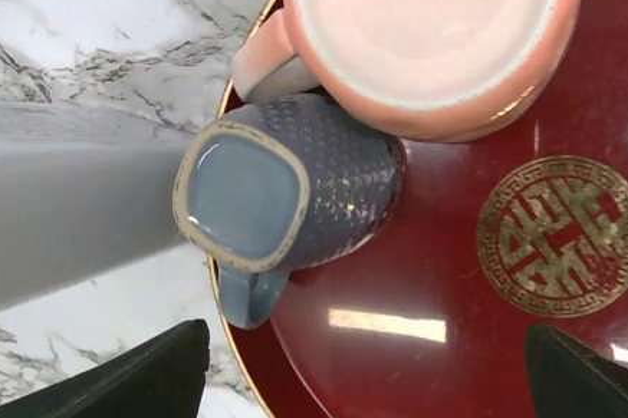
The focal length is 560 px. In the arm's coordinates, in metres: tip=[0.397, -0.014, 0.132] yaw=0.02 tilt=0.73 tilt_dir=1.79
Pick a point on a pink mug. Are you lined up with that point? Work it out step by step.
Pink mug: at (431, 20)
Where the gripper would land, going straight down: (417, 266)
Offset right in the image ≈ 0.016 m
Offset up in the image ≈ 0.082 m
Image right, in the arm's axes = (cos(yaw), sin(yaw)) = (cos(0.02), sin(0.02)) = (1.000, 0.020)
Image up, in the arm's axes = (-sin(yaw), cos(yaw)) = (-0.020, 1.000)
Move = offset right × image right + offset up × image up = 0.016 × (1.000, 0.020) + 0.082 × (-0.020, 1.000) = (0.014, 0.082) m
New position = tip + move = (0.397, -0.014) + (0.014, 0.082) = (0.411, 0.068) m
Distance to move = √(0.014² + 0.082²) = 0.083 m
Lined up (within 0.02 m)? 0.083 ≥ 0.02, so no
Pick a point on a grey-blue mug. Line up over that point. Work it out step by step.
Grey-blue mug: at (288, 184)
Where the gripper would land, going straight down: (417, 266)
Offset right in the image ≈ -0.027 m
Offset up in the image ≈ 0.040 m
Image right, in the arm's axes = (cos(yaw), sin(yaw)) = (cos(0.02), sin(0.02)) = (1.000, 0.020)
Image up, in the arm's axes = (-sin(yaw), cos(yaw)) = (-0.020, 1.000)
Move = offset right × image right + offset up × image up = -0.027 × (1.000, 0.020) + 0.040 × (-0.020, 1.000) = (-0.028, 0.039) m
New position = tip + move = (0.397, -0.014) + (-0.028, 0.039) = (0.369, 0.025) m
Distance to move = √((-0.028)² + 0.039²) = 0.048 m
Lined up to begin with (within 0.02 m)? 0.048 ≥ 0.02, so no
